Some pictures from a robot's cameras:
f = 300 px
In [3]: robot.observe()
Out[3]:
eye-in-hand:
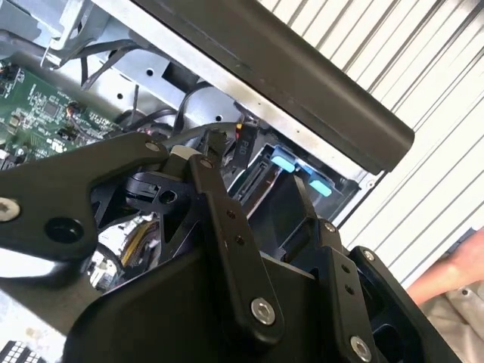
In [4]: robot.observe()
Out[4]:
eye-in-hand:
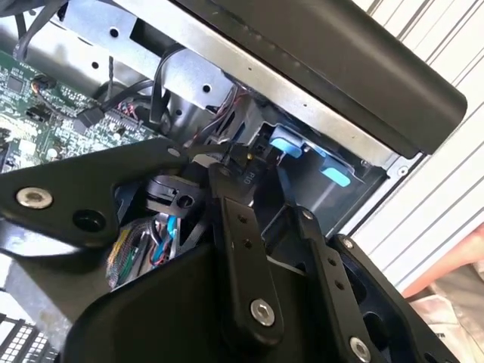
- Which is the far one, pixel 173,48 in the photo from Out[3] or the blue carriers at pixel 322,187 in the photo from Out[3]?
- The blue carriers at pixel 322,187 in the photo from Out[3]
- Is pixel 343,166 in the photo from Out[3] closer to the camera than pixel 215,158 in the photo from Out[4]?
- No
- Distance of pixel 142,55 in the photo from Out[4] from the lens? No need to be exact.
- 18 cm
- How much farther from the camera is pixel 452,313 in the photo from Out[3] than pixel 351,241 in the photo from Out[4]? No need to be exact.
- 55 cm
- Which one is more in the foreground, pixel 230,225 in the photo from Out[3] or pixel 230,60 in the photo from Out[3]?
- Pixel 230,225 in the photo from Out[3]
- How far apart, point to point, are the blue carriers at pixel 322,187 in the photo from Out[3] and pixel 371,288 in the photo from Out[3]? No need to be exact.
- 10 cm
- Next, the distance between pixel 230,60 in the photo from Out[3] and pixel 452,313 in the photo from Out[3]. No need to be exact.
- 79 cm
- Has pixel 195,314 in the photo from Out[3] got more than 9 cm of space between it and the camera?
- No
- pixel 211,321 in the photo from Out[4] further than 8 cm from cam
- No
